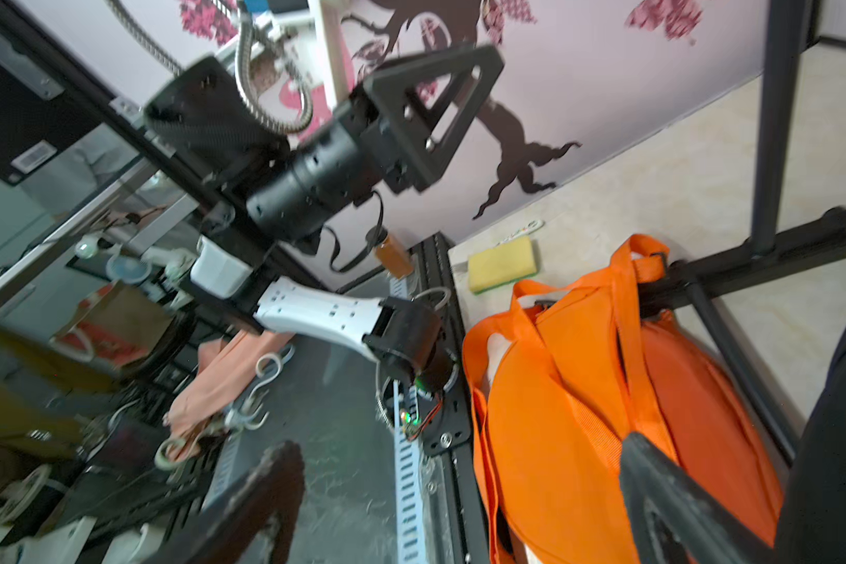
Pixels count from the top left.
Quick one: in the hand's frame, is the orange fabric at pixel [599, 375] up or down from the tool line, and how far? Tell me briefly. Move the gripper 184 millimetres down.
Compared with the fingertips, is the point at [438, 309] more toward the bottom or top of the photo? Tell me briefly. The point at [438, 309] is nearer the top of the photo than the fingertips.
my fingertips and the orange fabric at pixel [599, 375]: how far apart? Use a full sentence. The distance from the fingertips to the orange fabric at pixel [599, 375] is 323 millimetres.
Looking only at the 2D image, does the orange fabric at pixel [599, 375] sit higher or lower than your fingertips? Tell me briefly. The orange fabric at pixel [599, 375] is higher in the 2D image.
